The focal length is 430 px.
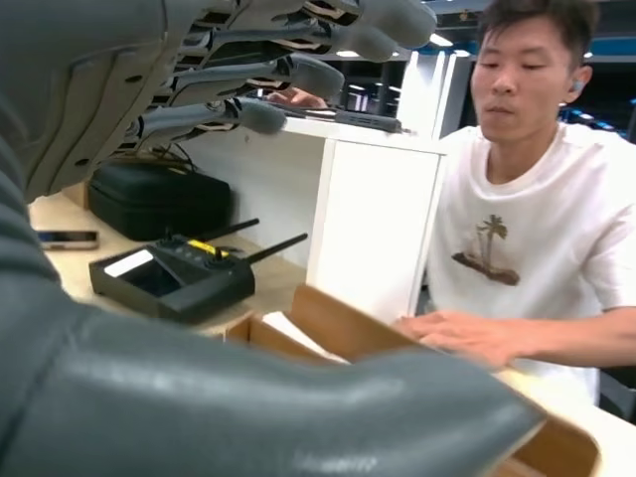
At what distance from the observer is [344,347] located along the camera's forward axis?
267mm

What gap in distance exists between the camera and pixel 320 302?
281 mm

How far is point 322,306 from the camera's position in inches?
11.01

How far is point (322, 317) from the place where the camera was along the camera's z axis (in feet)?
0.915

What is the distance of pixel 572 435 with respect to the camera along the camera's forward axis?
0.183 metres

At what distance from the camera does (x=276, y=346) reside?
268 millimetres

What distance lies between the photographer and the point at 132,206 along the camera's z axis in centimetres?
74.3

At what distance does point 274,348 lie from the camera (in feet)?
0.883
